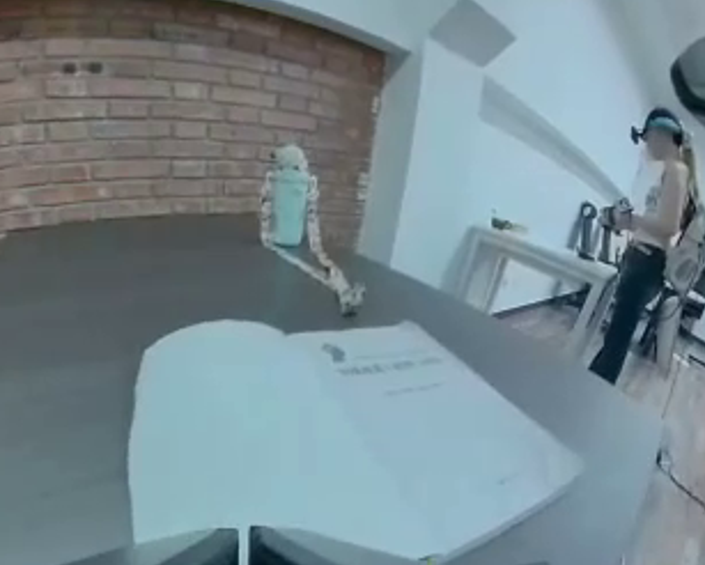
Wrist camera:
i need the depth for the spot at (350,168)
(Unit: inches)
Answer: 64.3 in
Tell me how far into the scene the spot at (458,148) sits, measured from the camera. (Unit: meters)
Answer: 1.754 m
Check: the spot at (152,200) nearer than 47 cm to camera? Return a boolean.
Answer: false
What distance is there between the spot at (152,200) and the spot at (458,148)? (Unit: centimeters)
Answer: 140.6 cm
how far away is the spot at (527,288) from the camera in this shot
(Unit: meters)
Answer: 3.662 m
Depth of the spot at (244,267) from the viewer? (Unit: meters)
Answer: 0.685 m
